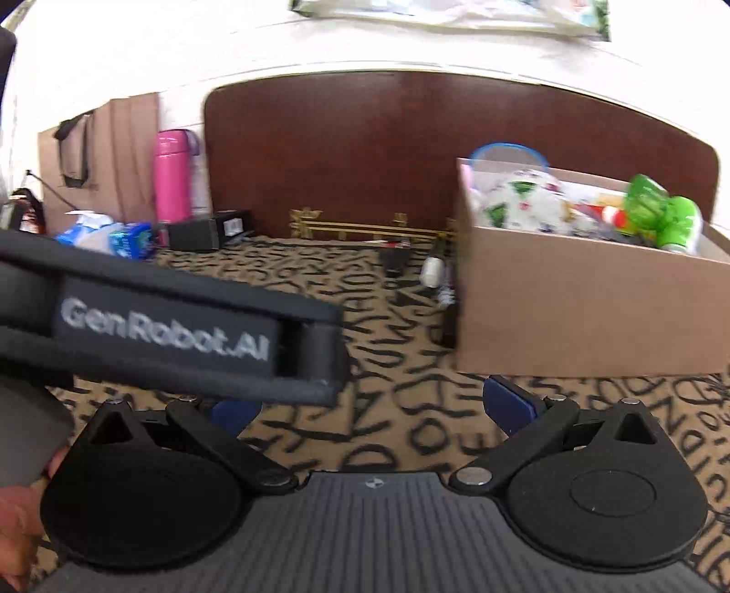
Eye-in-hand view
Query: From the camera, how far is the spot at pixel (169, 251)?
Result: 44.3 cm
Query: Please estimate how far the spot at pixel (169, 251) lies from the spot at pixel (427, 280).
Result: 37.4 cm
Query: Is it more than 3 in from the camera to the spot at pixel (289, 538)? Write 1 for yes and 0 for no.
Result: 0
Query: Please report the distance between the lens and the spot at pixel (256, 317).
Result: 5.1 cm
